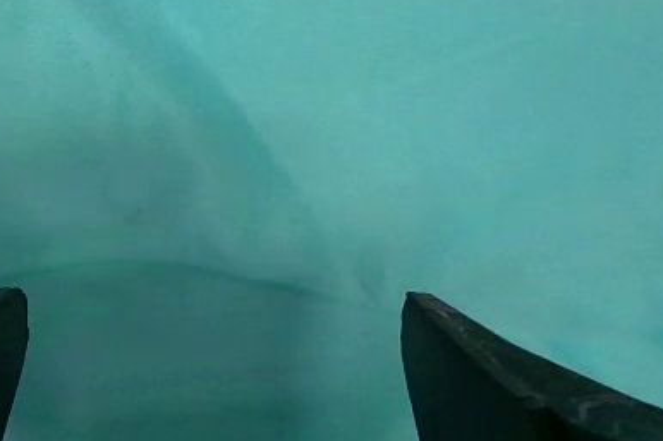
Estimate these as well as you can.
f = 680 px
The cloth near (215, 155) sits 6.3 centimetres from the gripper's fingertips.
